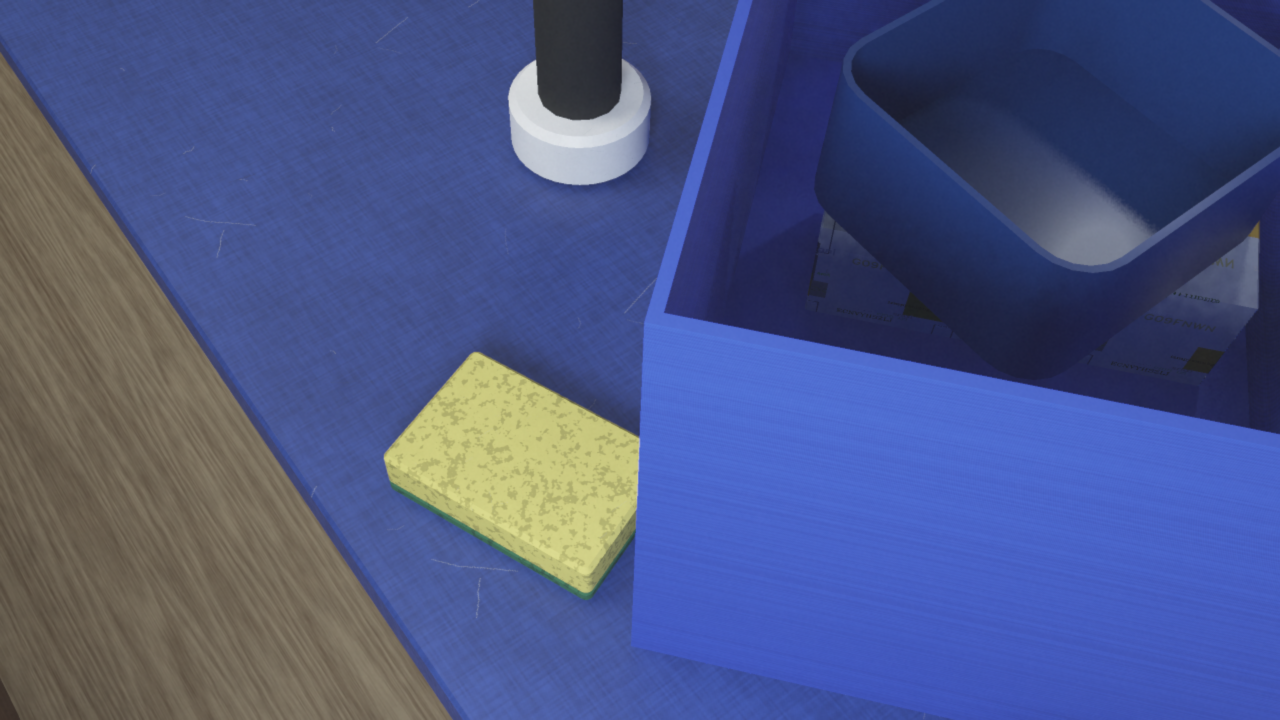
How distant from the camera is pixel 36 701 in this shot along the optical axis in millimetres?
1500

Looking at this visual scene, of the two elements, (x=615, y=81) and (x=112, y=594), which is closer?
(x=615, y=81)

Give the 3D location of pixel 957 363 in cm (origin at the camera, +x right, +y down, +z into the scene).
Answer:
(15.2, 0.2, 64.1)

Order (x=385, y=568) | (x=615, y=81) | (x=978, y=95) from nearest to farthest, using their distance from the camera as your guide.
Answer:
(x=385, y=568) < (x=978, y=95) < (x=615, y=81)

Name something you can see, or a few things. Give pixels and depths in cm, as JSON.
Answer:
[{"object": "bin", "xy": [1053, 157], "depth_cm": 60.5}]

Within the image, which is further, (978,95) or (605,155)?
(605,155)

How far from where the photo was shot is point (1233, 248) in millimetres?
584

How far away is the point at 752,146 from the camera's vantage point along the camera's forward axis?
0.613 meters

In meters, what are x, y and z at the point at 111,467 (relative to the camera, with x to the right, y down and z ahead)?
(-0.666, 0.135, 1.682)

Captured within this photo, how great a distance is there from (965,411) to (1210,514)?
0.266ft

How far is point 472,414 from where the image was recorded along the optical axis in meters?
0.589

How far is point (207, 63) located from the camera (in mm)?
757

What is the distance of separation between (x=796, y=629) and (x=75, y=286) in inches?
62.94

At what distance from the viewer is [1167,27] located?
58.8 cm

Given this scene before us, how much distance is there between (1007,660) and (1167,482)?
13.2 centimetres

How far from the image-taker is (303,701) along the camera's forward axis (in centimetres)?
150.7

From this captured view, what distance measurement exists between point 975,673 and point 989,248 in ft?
0.526

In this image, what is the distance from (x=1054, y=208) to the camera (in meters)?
0.588
